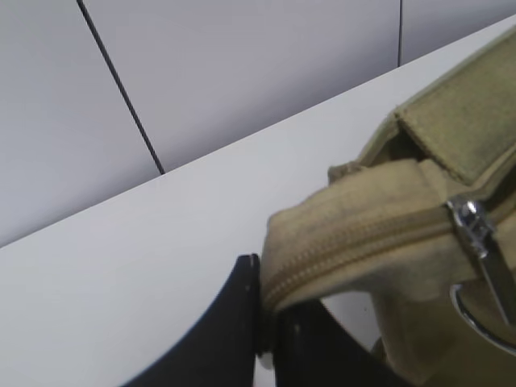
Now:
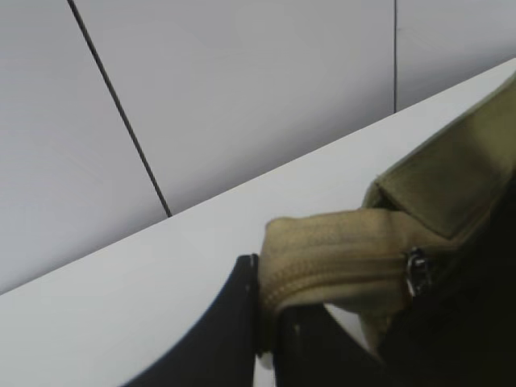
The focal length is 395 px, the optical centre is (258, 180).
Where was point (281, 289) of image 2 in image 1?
on the gripper
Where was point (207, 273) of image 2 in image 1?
[202, 231]
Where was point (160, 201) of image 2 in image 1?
[153, 158]
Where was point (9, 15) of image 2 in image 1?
out of view
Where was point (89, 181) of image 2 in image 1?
[75, 135]
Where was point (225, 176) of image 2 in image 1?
[220, 133]
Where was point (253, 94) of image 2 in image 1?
[250, 42]
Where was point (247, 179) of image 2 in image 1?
[243, 136]
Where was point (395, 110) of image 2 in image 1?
[400, 64]
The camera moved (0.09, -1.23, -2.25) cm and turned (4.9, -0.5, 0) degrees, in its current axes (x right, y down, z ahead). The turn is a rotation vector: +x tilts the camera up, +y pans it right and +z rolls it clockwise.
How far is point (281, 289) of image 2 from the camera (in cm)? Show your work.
In image 1: it moves with the camera, so can't triangulate
Depth by eye: about 9.3 cm
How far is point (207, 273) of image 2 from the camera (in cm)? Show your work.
In image 1: (202, 231)
Lens distortion: small
Corrected for the turn = (202, 231) rotated by (-4.9, 0.5, 0) degrees = (205, 266)
Parallax in y = 266 - 273 = -7 px, too small to triangulate
Depth by eye: about 39.8 cm
